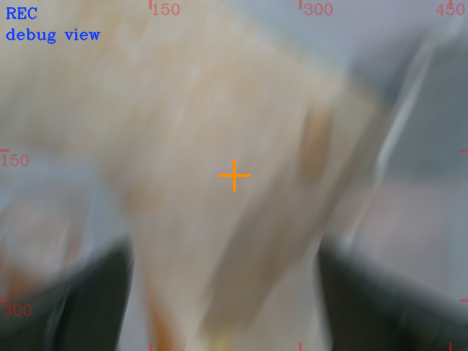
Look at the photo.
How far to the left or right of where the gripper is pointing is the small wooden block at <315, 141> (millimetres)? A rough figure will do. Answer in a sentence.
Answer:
Laterally, the small wooden block at <315, 141> lies away from the gripper tips by 102 millimetres to the right.
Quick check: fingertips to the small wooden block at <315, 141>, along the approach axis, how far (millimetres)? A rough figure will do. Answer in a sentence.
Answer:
In the pointing direction, the distance still to close between the jaws and the small wooden block at <315, 141> is 272 millimetres.
